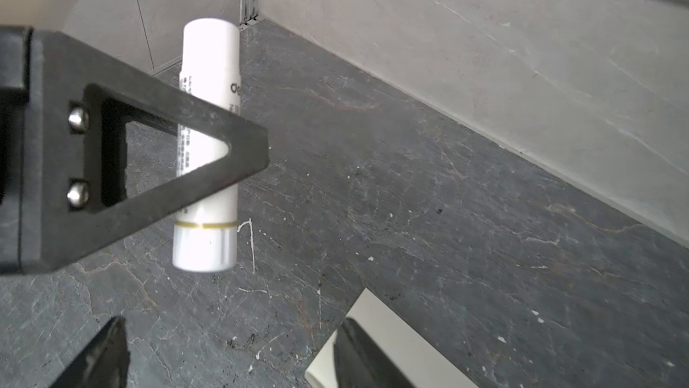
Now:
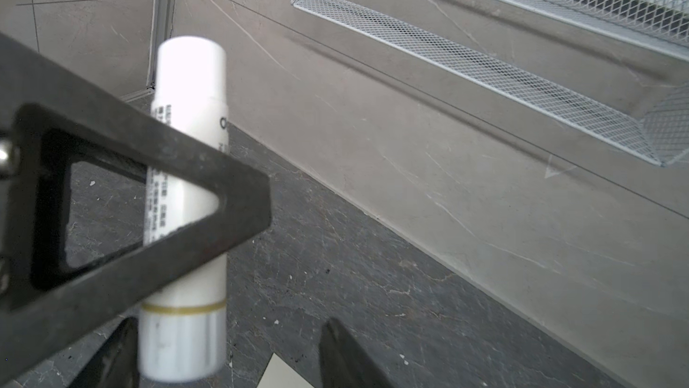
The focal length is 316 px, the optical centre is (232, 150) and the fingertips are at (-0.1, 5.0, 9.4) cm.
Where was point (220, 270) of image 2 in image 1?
[232, 198]
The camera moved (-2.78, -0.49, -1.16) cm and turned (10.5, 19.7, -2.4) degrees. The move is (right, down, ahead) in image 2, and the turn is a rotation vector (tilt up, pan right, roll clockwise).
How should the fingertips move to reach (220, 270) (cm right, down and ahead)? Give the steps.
In image 1: (232, 198)
Lens distortion: small
Corrected for the turn = (232, 198) rotated by (-10.5, -19.7, 2.4) degrees = (112, 263)
Disparity in x = 112 - 220 = -108 px
Pixels from centre = 112 - 232 = -120 px
Depth = (focal length * move right - pixels from centre * move ahead) / disparity = (316 * (-2.78) - (-120) * (-1.16)) / (-108) = (-878.48 - 139.2) / (-108) = -1017.68 / (-108) = 9.4 cm
Right of the camera: about -0.4 cm
Down from the camera: about 3.3 cm
Offset = (right, down, depth) - fingertips = (-0.4, 3.3, 9.4) - (-0.1, 5.0, 9.4) = (-0.3, -1.7, 0.0) cm
Would closing now pinch that exact spot? maybe
